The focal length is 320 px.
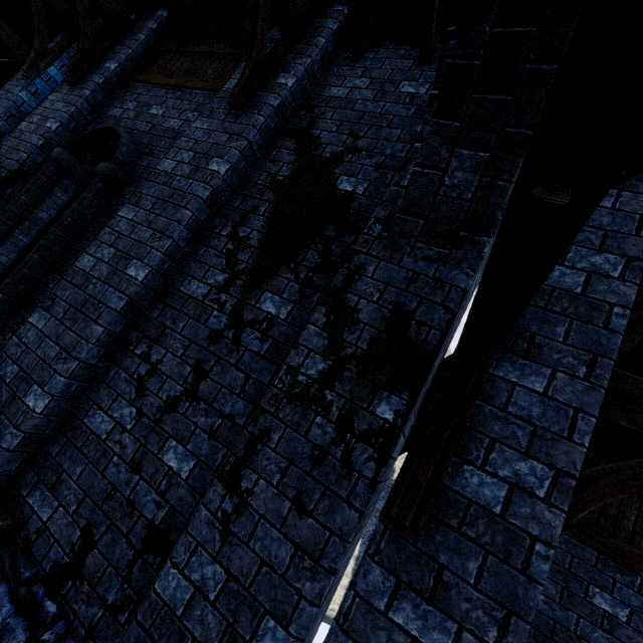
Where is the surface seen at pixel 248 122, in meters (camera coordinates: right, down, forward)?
(-0.87, -2.39, 3.85)

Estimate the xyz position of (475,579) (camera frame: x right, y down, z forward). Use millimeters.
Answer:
(811, 1355, 1690)

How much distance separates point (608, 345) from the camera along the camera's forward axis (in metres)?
1.96

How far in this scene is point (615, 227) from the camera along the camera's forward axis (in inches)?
88.0

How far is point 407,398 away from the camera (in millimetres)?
2139

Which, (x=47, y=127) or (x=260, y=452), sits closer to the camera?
(x=260, y=452)

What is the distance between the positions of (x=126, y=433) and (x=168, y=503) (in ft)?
2.58

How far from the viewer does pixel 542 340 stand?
2.07 m

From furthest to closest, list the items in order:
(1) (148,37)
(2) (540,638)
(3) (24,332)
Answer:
(1) (148,37) > (2) (540,638) > (3) (24,332)

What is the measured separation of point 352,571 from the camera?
73.6ft

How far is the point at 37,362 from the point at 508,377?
13.5 feet

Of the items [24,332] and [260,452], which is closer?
[260,452]

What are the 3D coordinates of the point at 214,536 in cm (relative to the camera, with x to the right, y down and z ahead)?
(-70, 140, 210)

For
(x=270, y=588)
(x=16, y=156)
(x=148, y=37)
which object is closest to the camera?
(x=270, y=588)

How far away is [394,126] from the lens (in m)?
3.61

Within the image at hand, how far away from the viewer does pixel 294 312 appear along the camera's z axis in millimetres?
2965

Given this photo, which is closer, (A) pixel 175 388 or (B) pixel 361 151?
(A) pixel 175 388

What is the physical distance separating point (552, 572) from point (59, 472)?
5.66 meters

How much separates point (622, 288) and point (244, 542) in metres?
2.91

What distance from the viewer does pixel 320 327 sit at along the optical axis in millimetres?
2512

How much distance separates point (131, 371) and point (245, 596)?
222cm

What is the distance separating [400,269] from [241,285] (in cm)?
160

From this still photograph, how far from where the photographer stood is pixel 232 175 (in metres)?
3.77
